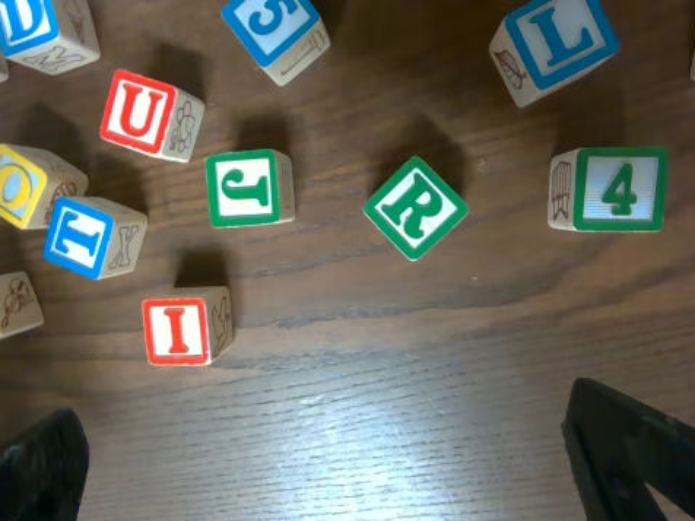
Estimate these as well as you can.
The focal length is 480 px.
Q1. Reading the picture downward from its upper edge, which comes last, the wooden cube at x=189, y=318 or the block at x=555, y=41?
A1. The wooden cube

Q2. If a banner gradually covered the image from the bottom up, which of the block at x=555, y=41 or the yellow-topped cube at x=29, y=177 would be hidden first?
A2. The yellow-topped cube

Q3. Is nudging the yellow-topped cube at x=29, y=177 to the left in the camera frame the way to close the gap between it and the gripper?
A3. No

Q4. Which of the two gets the smaller horizontal pixel coordinate, the wooden cube at x=189, y=318 or the yellow-topped cube at x=29, y=177?
A4. The yellow-topped cube

Q5. Facing the camera, which way do I nudge the wooden cube at x=189, y=318 so it gets nearer the block at x=555, y=41, my right or left?
A5. Left

